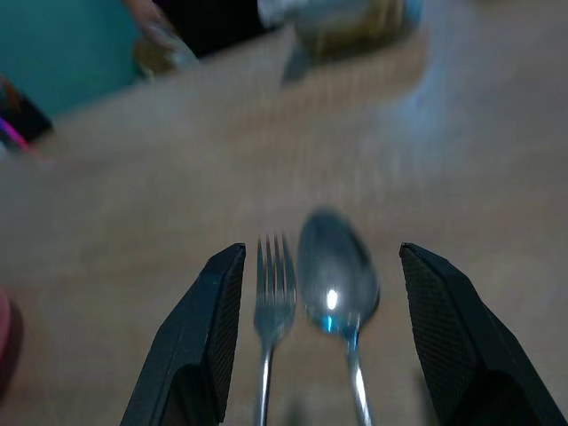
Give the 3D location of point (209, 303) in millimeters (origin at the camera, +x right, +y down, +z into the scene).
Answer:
(-16, 20, 76)

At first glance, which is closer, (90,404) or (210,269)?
(210,269)

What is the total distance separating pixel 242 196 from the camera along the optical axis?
0.822 ft

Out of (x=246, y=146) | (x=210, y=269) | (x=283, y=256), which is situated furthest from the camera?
(x=246, y=146)

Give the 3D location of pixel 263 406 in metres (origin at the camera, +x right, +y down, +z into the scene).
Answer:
(-0.009, 0.081, 0.147)

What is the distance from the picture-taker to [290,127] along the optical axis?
0.29 meters

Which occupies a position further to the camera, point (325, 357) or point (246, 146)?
point (246, 146)

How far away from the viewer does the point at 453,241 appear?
0.532ft

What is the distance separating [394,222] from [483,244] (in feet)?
0.14

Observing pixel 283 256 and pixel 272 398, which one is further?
pixel 283 256

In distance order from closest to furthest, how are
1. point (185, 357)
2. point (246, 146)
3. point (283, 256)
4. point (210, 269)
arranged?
point (185, 357) → point (210, 269) → point (283, 256) → point (246, 146)

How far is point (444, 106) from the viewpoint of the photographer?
0.761 ft

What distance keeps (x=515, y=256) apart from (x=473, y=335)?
3.86 inches

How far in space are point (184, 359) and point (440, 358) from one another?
55 mm

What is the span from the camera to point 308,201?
8.68 inches

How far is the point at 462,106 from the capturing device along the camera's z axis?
22.5 cm

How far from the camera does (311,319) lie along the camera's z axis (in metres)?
0.16

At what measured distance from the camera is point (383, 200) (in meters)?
0.20

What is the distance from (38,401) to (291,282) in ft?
0.50

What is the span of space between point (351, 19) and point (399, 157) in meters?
0.20

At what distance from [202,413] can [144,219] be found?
231 mm

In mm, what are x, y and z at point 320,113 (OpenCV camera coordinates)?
(29, -76, 289)

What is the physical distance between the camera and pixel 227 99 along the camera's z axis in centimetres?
38.1
